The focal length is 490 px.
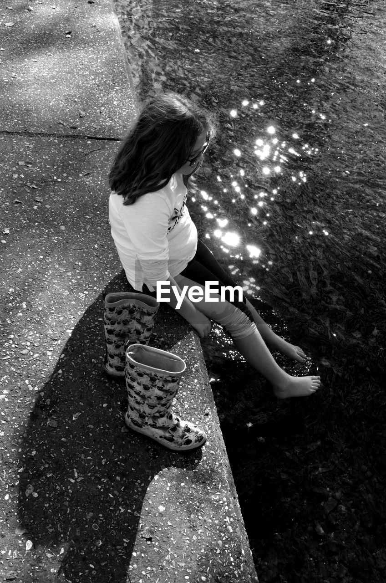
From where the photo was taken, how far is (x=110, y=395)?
2139 mm

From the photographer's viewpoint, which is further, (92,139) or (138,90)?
(138,90)

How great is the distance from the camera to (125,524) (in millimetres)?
1754

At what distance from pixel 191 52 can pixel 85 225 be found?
287 centimetres

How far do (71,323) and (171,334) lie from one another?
495mm

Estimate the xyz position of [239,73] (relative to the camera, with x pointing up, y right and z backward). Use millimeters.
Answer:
(2104, 451, -4699)

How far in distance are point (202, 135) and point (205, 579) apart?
1719 millimetres

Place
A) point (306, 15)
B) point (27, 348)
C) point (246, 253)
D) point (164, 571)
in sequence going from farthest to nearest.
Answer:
point (306, 15), point (246, 253), point (27, 348), point (164, 571)

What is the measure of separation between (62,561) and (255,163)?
120 inches

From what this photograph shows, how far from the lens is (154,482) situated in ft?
6.19

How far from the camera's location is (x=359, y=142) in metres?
4.11

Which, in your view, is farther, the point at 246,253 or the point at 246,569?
the point at 246,253

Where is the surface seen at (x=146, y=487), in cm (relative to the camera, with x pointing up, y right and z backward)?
(-75, -18, -187)

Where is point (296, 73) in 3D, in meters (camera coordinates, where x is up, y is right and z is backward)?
(2.15, 1.02, -4.81)

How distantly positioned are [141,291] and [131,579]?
126 cm

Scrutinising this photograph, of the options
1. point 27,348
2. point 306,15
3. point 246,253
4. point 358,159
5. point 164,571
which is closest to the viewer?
point 164,571

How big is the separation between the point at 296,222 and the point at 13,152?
1.99 meters

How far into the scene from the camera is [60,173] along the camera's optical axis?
3189 millimetres

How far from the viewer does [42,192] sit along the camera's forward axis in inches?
119

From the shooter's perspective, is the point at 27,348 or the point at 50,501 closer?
the point at 50,501

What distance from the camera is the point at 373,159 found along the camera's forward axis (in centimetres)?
399

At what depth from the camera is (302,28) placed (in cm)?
548

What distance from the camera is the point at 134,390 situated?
1826 millimetres
